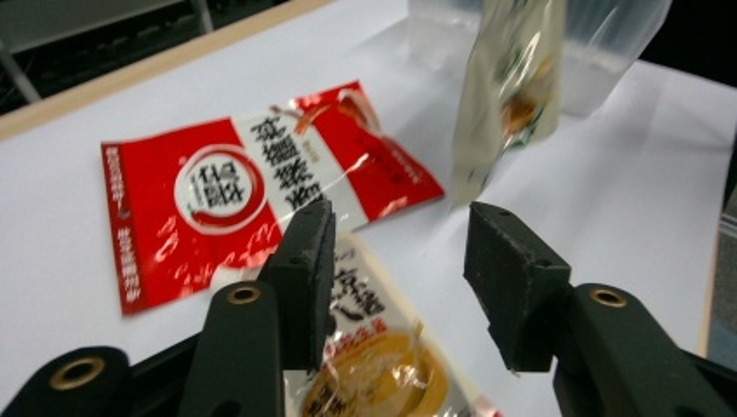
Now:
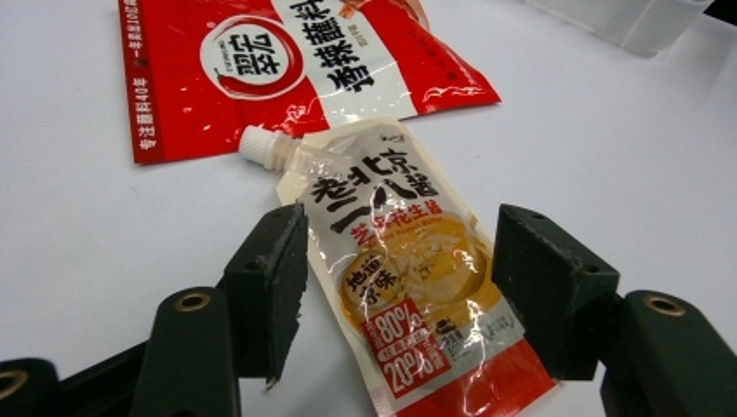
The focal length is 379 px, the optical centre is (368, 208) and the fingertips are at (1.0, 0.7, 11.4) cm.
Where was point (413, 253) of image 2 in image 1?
[360, 377]
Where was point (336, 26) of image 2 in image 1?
[292, 144]
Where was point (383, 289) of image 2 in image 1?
[336, 415]
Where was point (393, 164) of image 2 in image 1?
[344, 286]
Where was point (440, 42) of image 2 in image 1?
[387, 141]
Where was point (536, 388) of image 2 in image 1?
out of view
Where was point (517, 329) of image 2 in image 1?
out of view
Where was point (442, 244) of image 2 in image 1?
[386, 363]
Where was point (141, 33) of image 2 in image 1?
[123, 181]
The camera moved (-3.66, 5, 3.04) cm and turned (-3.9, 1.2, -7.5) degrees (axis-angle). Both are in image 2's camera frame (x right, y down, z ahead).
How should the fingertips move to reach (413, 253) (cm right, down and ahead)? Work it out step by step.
Same point in image 1: (360, 377)
Lens distortion: small
With the camera's turn undone = (360, 377) rotated by (3.9, -1.2, 7.5) degrees = (333, 344)
Parallax in y = 344 − 253 = 91 px
Pixels from centre = 344 − 208 = 136 px
Depth = (focal length × move down − pixels from centre × move ahead) / parallax = (379 × 5 − 136 × 3.04) / 91 = (1895 − 413.44) / 91 = 1481.56 / 91 = 16.3 cm
Right of the camera = (x − centre x) × depth / focal length = (413 − 368) × 16.3 / 379 = 1.9 cm
Down from the camera = (y − centre y) × depth / focal length = (253 − 208) × 16.3 / 379 = 1.9 cm
From the fingertips = (right, down, depth) − fingertips = (1.9, 1.9, 16.3) − (1.0, 0.7, 11.4) = (0.9, 1.2, 4.9) cm
Is that point where the fingertips would close? no
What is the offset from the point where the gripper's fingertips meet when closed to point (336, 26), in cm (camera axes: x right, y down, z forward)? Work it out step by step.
Same point in image 1: (292, 144)
Lens distortion: small
With the camera's turn undone = (292, 144) rotated by (3.9, -1.2, 7.5) degrees = (293, 107)
Parallax in y = 107 − 26 = 81 px
Pixels from centre = 107 − 208 = -101 px
Depth = (focal length × move down − pixels from centre × move ahead) / parallax = (379 × 5 − (-101) × 3.04) / 81 = (1895 − (-307.04)) / 81 = 2202.04 / 81 = 27.2 cm
Right of the camera = (x − centre x) × depth / focal length = (336 − 368) × 27.2 / 379 = -2.3 cm
Down from the camera = (y − centre y) × depth / focal length = (26 − 208) × 27.2 / 379 = -13.1 cm
From the fingertips = (right, down, depth) − fingertips = (-2.3, -13.1, 27.2) − (1.0, 0.7, 11.4) = (-3.3, -13.8, 15.8) cm
Is that point where the fingertips would close? no
